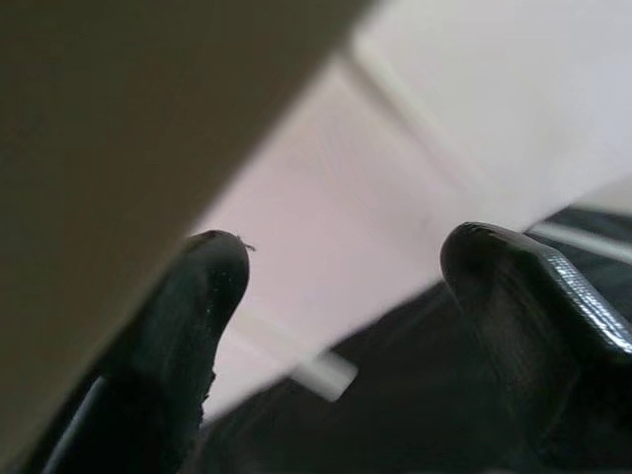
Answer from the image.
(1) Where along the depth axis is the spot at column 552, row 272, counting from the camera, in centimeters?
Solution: 6.9 cm.
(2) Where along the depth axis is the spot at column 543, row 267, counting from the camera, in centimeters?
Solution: 7.0 cm.
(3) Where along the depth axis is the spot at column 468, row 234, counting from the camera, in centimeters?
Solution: 9.6 cm.
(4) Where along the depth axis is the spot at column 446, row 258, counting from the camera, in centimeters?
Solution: 10.5 cm.
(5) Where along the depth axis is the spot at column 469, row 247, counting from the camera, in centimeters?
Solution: 9.3 cm.
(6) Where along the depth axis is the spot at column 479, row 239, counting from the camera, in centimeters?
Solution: 9.0 cm.
